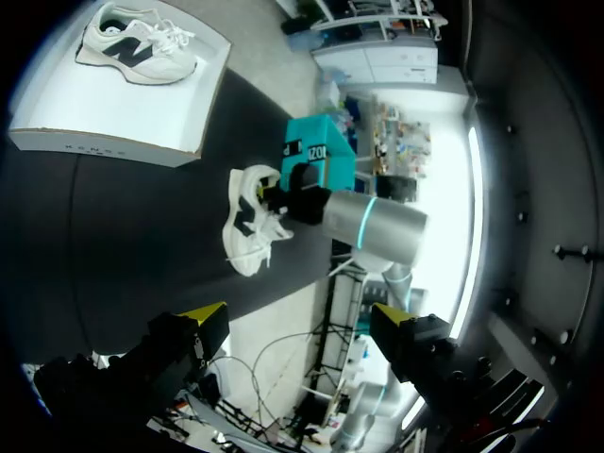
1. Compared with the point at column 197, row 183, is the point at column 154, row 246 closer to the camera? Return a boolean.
True
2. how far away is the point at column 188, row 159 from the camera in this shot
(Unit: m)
0.29 m.
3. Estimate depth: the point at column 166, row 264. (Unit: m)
0.34 m.
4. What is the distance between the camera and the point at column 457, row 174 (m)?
2.52 m.
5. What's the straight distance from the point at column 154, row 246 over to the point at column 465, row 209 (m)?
3.71 m.
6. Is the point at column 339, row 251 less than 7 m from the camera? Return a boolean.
True
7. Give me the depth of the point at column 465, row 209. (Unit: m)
2.46 m.
